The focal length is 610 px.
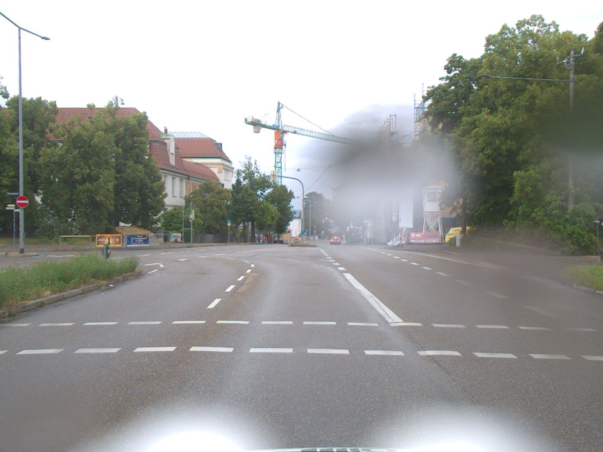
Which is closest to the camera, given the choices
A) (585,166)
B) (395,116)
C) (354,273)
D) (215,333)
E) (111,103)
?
(215,333)

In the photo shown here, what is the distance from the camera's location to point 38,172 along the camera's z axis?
5654 centimetres

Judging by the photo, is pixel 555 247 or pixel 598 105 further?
pixel 598 105

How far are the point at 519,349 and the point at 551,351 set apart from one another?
39cm

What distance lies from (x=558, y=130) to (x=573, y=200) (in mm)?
5897

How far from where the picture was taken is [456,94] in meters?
44.5

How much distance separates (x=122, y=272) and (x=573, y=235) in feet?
82.5

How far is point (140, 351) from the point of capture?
24.5 feet

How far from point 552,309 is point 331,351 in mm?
6479

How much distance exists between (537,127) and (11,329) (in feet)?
111

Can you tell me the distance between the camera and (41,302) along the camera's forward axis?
12.0 m

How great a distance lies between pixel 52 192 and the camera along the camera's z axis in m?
58.2

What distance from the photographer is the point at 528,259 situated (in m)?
29.8

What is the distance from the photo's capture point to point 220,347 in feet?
25.3

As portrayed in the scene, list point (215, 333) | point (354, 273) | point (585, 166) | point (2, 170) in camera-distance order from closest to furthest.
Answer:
point (215, 333) < point (354, 273) < point (585, 166) < point (2, 170)

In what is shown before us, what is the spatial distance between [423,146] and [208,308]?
4381cm

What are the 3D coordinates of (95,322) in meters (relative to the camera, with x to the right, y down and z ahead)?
(-3.39, 1.51, 10.13)

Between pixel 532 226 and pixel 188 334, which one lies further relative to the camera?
pixel 532 226

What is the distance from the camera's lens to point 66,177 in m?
49.1

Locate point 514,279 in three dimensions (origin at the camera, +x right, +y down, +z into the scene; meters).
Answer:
(6.71, 1.60, 19.03)

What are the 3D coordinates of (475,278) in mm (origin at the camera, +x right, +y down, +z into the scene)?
(5536, 1577, 19201)

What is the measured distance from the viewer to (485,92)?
1643 inches
